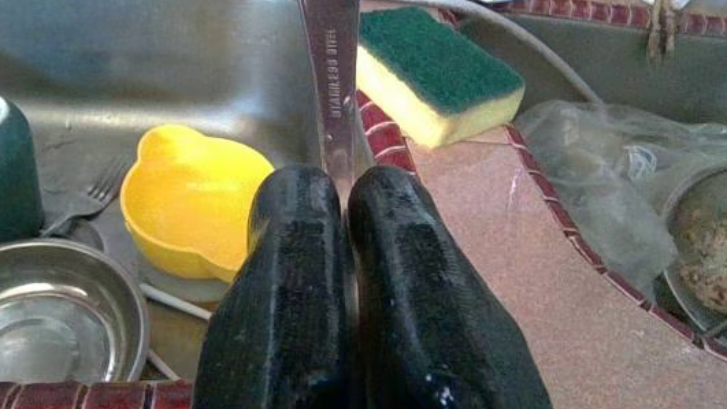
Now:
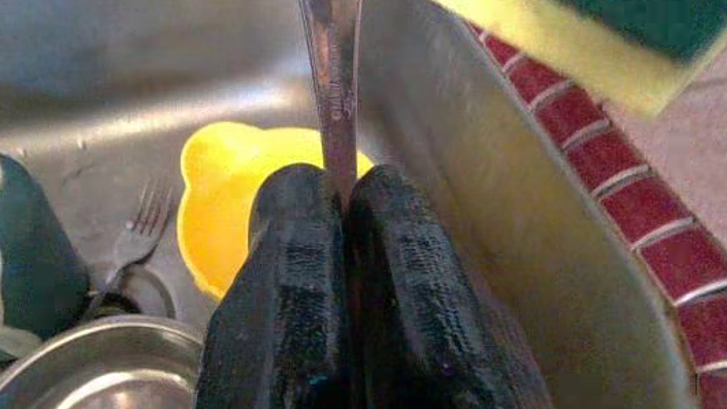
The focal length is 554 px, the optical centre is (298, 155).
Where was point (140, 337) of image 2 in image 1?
[71, 259]
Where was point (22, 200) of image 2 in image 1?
[16, 138]
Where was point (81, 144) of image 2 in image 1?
[68, 124]
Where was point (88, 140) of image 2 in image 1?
[74, 123]
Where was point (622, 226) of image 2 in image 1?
hidden
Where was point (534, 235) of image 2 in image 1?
hidden
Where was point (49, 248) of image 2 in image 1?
[24, 179]
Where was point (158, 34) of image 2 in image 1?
[149, 54]
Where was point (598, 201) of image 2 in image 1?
hidden
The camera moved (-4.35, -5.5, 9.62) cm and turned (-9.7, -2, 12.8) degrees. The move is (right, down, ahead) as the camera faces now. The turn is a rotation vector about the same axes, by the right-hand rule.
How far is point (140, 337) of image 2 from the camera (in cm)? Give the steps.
Match in image 1: (71, 259)
Lens distortion: small
Without the rotation = (71, 259) rotated by (9.7, 2, -12.8) degrees = (116, 208)
Shift in y = 208 - 337 = -129 px
Pixels from centre = 208 - 155 = 53 px
Depth = (focal length · move down - pixels from centre · move ahead) / shift = (554 · (-5.5) - 53 · 9.62) / (-129) = (-3047 - 509.86) / (-129) = -3556.86 / (-129) = 27.6 cm
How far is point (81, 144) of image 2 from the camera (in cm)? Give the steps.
Match in image 1: (68, 124)
Lens distortion: small
Without the rotation = (68, 124) rotated by (9.7, 2, -12.8) degrees = (75, 80)
Shift in y = 80 - 144 = -64 px
Pixels from centre = 80 - 155 = -75 px
Depth = (focal length · move down - pixels from centre · move ahead) / shift = (554 · (-5.5) - (-75) · 9.62) / (-64) = (-3047 - (-721.5)) / (-64) = -2325.5 / (-64) = 36.3 cm
